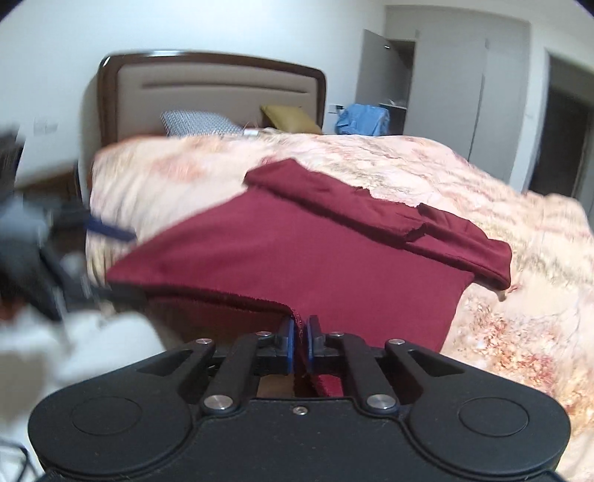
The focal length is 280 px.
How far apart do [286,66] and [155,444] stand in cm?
235.2

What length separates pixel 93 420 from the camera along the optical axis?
40mm

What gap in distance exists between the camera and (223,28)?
57.94 inches

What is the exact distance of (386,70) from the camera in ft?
9.155

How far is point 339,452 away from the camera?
4.2 cm

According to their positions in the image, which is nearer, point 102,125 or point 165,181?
point 165,181

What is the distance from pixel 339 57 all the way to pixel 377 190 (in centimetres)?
248.4

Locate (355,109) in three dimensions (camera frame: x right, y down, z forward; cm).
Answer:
(58.1, -155.5, 261.8)

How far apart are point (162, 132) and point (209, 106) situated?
364mm

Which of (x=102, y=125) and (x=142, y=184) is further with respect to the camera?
(x=102, y=125)

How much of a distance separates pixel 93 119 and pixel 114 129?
0.696 ft

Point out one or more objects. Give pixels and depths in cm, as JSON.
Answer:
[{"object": "padded headboard", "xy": [212, 93], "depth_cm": 153.7}]

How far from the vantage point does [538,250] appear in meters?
0.468

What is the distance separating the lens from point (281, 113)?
1.820m

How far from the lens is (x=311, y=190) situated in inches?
20.46

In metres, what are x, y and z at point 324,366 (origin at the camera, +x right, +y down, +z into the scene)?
(0.008, 0.040, 0.095)

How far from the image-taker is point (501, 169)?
2156 millimetres

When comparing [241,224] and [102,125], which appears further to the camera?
[102,125]
